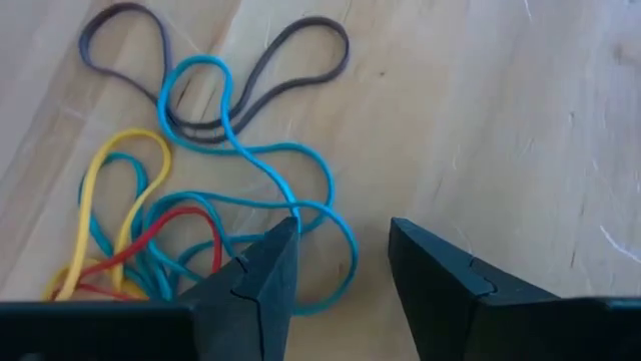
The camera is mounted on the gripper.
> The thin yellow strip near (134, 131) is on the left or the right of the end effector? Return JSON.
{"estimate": "left"}
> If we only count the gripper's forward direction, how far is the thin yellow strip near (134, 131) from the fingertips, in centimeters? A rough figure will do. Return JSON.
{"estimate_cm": 3}
